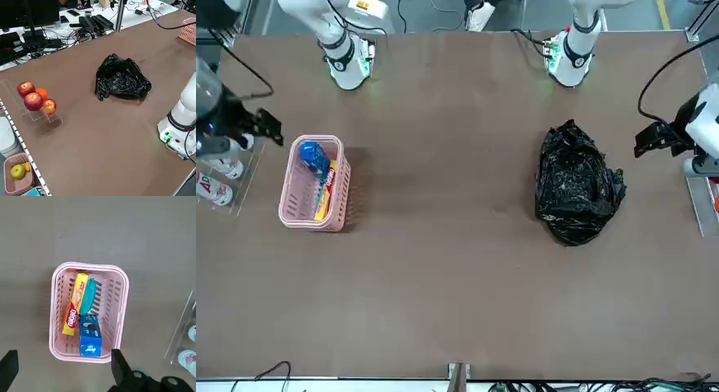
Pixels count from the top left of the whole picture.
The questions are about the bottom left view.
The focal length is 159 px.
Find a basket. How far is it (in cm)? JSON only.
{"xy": [87, 266], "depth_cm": 39.8}
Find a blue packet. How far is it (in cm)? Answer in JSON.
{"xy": [89, 339], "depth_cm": 41.2}
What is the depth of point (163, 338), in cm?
60.1
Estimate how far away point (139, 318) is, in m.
0.586
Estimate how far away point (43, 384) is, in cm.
64.0
